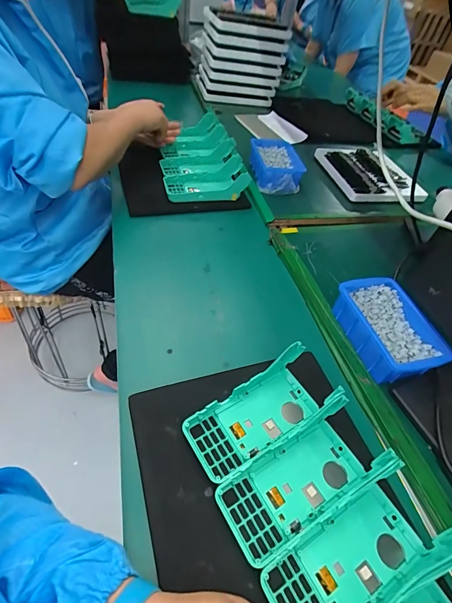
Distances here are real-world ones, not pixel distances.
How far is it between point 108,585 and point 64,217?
0.603 meters

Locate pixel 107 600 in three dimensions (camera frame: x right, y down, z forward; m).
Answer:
(-0.087, 0.219, 0.244)

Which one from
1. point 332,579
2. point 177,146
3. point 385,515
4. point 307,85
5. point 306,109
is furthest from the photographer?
point 307,85

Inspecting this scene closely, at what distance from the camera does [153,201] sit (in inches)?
26.27

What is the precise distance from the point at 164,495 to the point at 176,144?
75.1cm

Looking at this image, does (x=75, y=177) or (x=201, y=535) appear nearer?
(x=201, y=535)

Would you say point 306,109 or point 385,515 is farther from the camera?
point 306,109

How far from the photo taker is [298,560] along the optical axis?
0.989ft

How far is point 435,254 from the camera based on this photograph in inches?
17.75

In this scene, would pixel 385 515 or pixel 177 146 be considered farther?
pixel 177 146

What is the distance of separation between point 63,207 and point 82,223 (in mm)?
54

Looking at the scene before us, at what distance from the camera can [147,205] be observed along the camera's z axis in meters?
0.666

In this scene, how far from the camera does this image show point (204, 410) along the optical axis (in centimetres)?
37.5

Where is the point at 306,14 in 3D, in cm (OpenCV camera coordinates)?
(49.2, -175.9, 204.6)

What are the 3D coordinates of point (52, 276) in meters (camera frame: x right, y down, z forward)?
(-0.369, -0.052, 0.709)

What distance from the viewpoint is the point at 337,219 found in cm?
71.1

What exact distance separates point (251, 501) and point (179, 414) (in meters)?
0.117

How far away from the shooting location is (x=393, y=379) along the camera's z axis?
42.6 cm

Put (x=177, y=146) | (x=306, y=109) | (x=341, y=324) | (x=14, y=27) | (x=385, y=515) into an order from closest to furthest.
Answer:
(x=385, y=515) → (x=341, y=324) → (x=14, y=27) → (x=177, y=146) → (x=306, y=109)

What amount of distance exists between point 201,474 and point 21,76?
630 millimetres

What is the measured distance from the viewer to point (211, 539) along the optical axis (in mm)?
310

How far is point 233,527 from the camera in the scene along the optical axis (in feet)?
1.023

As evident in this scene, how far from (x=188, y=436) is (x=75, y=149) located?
43.1cm
